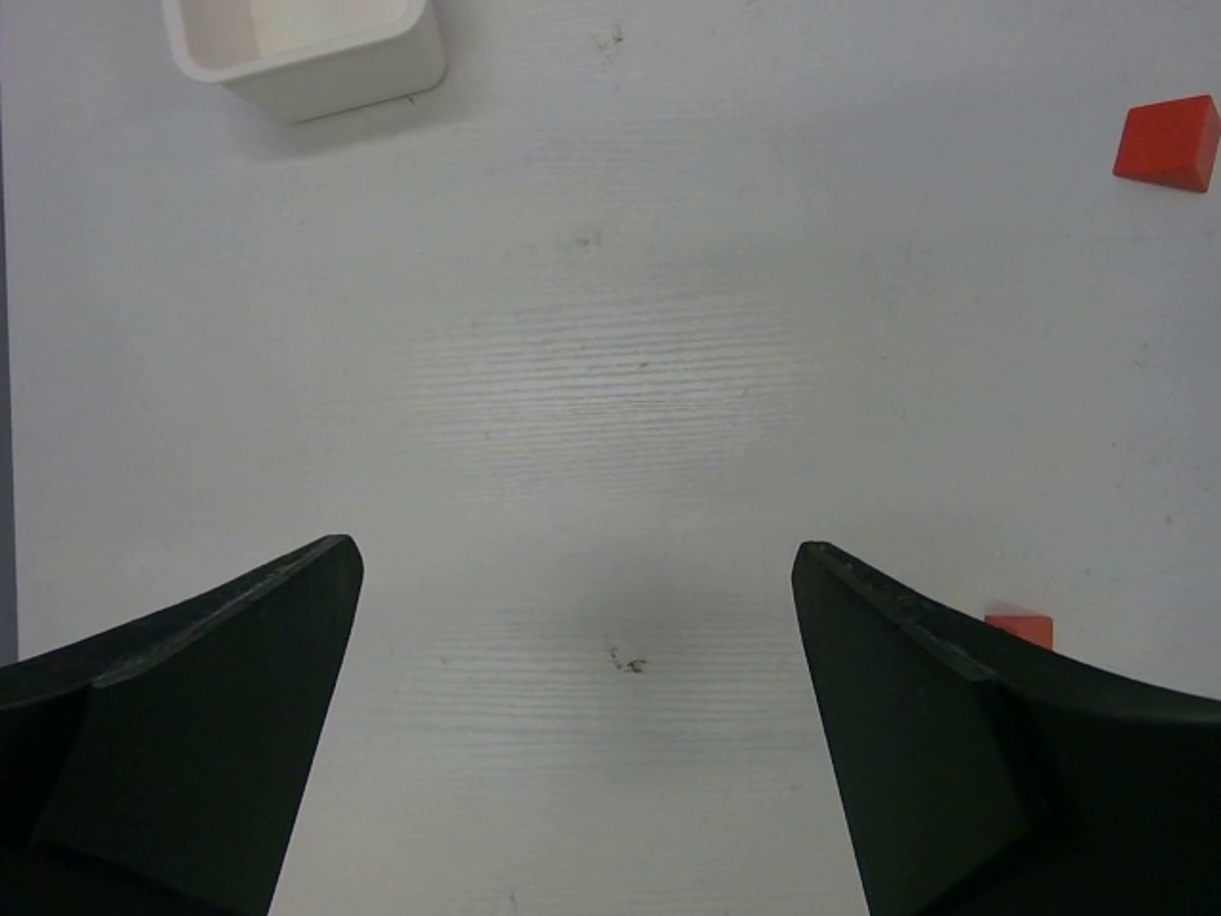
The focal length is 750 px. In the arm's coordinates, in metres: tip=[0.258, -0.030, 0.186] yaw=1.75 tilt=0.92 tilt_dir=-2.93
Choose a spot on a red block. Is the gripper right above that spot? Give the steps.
Red block: at (1168, 147)
Spot straight below the gripper: (607, 527)
Error right in the image ≈ 0.227 m
Error up in the image ≈ 0.156 m
Image right, in the arm's axes = (cos(yaw), sin(yaw)) = (cos(1.75), sin(1.75)) = (-0.178, 0.984)
Image up, in the arm's axes = (-sin(yaw), cos(yaw)) = (-0.984, -0.178)
Move = error right × image right + error up × image up = 0.227 × (-0.178, 0.984) + 0.156 × (-0.984, -0.178) = (-0.194, 0.196) m
Target = tip + move = (0.258, -0.030) + (-0.194, 0.196) = (0.064, 0.166) m
Length of the move = √((-0.194)² + 0.196²) = 0.276 m
Lined up (within 0.02 m)? 0.276 ≥ 0.02, so no
